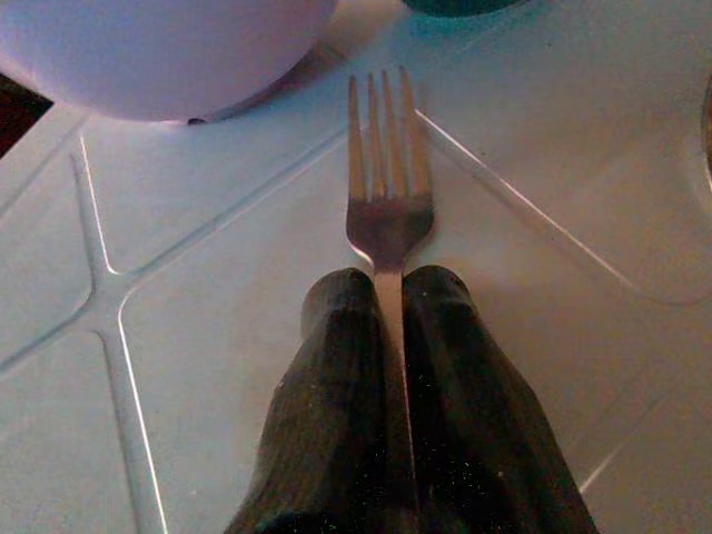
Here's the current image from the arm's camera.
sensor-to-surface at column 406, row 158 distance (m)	0.127
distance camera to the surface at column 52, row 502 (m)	0.094
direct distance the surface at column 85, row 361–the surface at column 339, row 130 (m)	0.094
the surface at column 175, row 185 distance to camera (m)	0.139
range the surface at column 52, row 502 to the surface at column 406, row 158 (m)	0.116
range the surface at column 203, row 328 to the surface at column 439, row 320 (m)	0.063
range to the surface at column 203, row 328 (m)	0.110
